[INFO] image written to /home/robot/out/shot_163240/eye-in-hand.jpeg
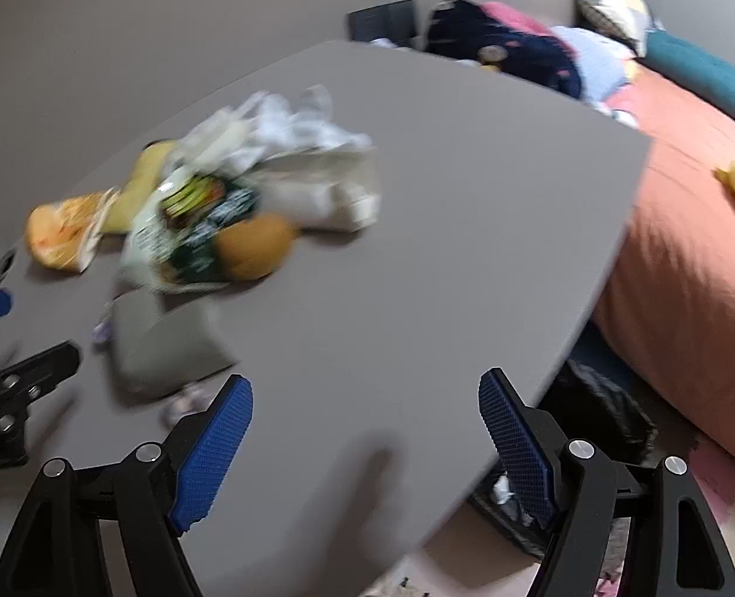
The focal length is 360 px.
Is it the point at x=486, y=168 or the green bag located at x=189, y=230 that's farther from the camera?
the point at x=486, y=168
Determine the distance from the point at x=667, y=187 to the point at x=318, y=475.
~0.910 meters
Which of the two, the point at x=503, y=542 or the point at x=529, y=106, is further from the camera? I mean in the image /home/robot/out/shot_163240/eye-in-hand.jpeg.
the point at x=503, y=542
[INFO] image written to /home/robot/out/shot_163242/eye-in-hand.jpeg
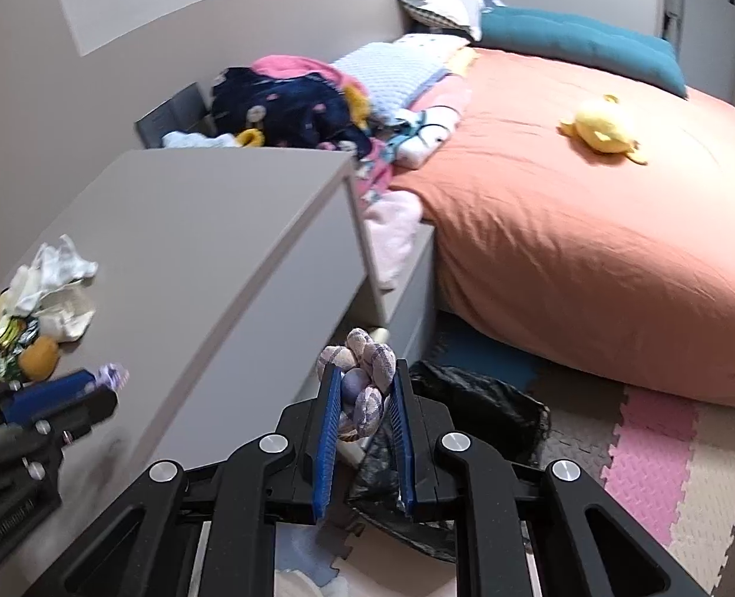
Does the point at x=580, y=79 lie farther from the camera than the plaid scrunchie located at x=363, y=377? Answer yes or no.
yes
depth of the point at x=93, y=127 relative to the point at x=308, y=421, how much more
~0.364 meters
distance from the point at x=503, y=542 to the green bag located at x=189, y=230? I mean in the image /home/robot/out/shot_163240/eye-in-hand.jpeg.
~0.877 meters
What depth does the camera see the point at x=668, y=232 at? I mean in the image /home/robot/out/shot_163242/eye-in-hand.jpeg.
~0.581 meters
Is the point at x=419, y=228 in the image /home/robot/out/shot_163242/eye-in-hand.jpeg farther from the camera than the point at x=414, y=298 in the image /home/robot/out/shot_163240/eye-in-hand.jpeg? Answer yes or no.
yes
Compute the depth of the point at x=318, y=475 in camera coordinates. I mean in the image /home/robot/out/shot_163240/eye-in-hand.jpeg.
~0.142 meters
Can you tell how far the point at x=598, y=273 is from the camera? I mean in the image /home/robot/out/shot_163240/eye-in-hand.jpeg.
~0.183 meters
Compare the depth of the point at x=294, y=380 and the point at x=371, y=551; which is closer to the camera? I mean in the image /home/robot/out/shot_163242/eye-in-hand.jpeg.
the point at x=294, y=380
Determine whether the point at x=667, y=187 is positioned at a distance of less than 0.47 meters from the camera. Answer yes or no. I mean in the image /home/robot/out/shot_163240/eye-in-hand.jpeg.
no
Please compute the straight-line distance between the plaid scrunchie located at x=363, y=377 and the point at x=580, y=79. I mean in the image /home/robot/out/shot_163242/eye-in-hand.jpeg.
~1.587 meters
